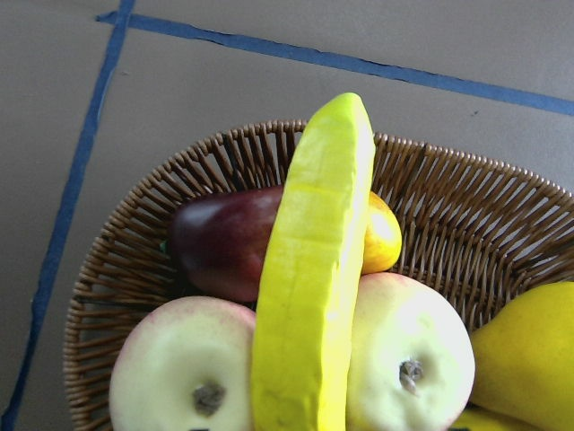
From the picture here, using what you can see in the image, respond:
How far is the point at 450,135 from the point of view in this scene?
27.2 cm

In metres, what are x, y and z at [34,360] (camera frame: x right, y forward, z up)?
(-0.150, 0.245, -0.087)

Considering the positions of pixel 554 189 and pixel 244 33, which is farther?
pixel 244 33

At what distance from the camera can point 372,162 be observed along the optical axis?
0.18m

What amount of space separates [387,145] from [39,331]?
231mm

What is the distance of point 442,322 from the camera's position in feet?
0.60

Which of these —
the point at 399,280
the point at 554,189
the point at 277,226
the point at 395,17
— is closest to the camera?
the point at 277,226

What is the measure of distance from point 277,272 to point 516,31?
250mm

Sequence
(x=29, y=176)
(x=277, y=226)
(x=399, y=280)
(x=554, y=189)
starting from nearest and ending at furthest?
1. (x=277, y=226)
2. (x=399, y=280)
3. (x=554, y=189)
4. (x=29, y=176)

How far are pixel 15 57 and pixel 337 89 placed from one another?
0.697 ft

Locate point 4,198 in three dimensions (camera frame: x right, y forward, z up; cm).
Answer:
(-17.7, 25.8, 1.0)

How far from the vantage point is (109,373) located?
0.21 meters

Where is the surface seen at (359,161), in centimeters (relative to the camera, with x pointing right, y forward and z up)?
(2.9, 17.2, 2.2)

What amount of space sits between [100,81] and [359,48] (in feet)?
0.57

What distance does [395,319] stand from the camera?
0.596 ft

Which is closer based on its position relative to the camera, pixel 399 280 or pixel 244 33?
pixel 399 280

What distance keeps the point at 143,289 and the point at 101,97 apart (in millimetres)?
129

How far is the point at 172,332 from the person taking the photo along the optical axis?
0.18m

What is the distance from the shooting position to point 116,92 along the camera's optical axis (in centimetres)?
27.0

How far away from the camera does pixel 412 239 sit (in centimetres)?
25.4

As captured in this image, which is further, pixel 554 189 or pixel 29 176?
pixel 29 176

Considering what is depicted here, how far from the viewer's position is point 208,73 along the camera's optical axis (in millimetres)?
273

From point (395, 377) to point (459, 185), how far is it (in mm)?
116
